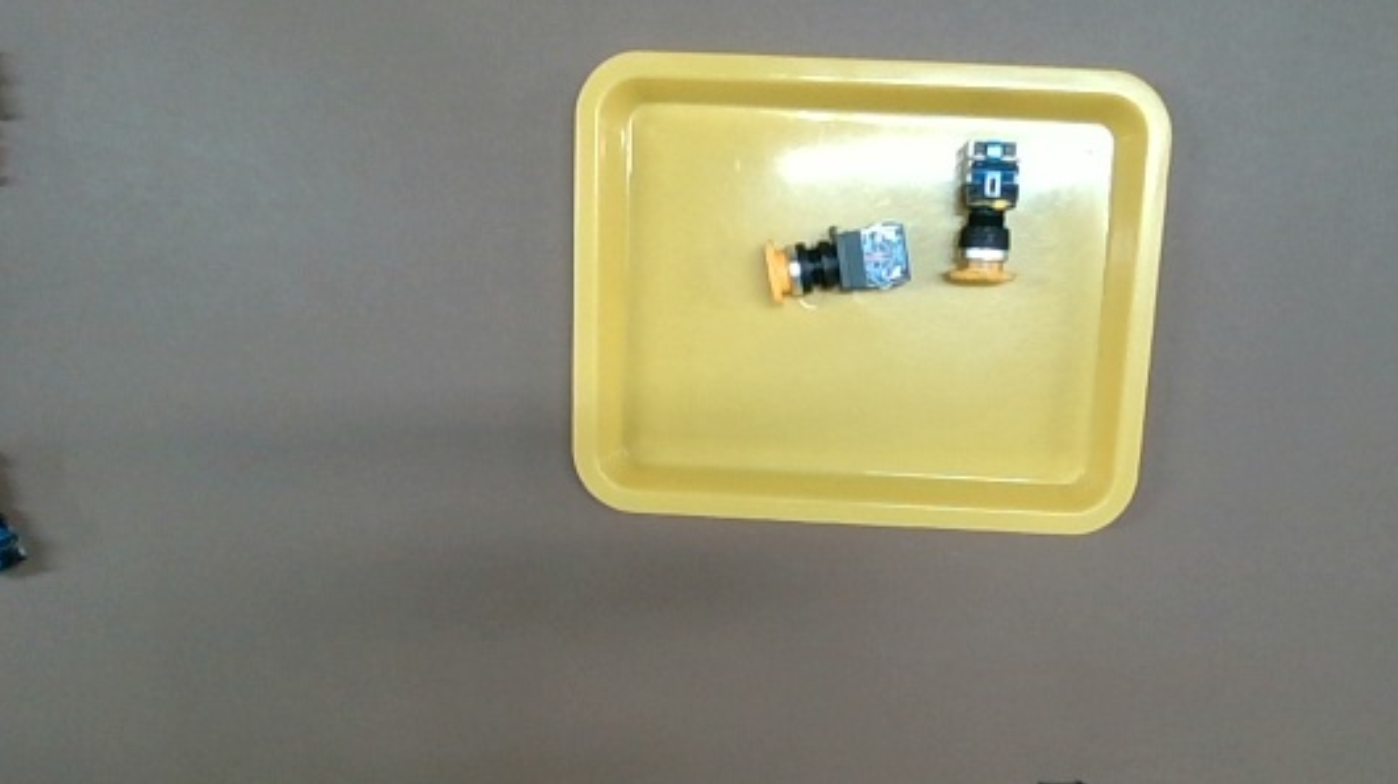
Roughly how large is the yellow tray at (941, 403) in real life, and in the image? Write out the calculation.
Real size ≈ 33.1 cm
Edge pixels: (574, 278), (1150, 306)
Size in the image = √((1150 - 574)² + (306 - 278)²) = 577 px
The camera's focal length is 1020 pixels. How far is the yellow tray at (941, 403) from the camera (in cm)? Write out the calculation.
Depth = focal length · real size / size in the image = 1020 · 33.1 / 577 = 58.5 cm
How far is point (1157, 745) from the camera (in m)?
0.649
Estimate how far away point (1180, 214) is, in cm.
59.2
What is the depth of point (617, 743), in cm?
66.4
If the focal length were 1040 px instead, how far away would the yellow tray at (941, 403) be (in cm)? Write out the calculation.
Depth = focal length · real size / size in the image = 1040 · 33.1 / 577 = 59.7 cm
